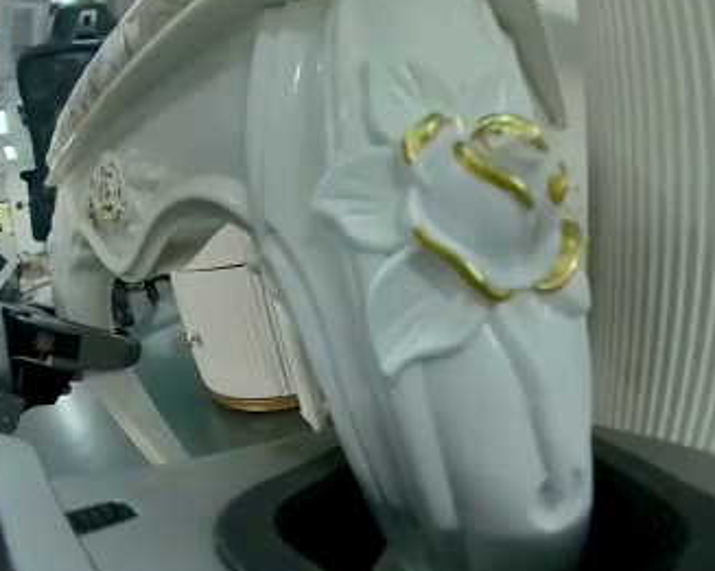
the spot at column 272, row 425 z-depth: 56 cm
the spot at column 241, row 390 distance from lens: 61 cm
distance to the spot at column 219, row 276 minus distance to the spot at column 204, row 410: -10 cm
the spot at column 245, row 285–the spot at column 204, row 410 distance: 29 cm
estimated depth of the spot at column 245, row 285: 54 cm
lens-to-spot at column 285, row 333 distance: 54 cm
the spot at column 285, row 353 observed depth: 55 cm
